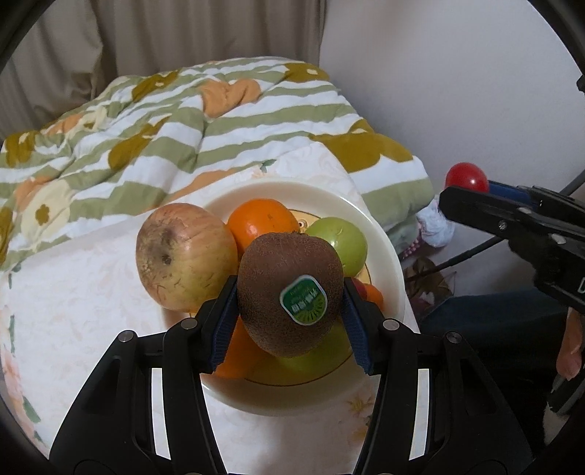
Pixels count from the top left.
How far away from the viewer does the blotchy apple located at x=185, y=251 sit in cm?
11.2
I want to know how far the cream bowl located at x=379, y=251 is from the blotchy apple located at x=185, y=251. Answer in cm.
15.4
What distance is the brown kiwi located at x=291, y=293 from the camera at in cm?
8.6
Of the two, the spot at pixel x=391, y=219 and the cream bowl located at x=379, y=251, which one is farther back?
spot at pixel x=391, y=219
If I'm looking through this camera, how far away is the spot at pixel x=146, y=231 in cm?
11.8
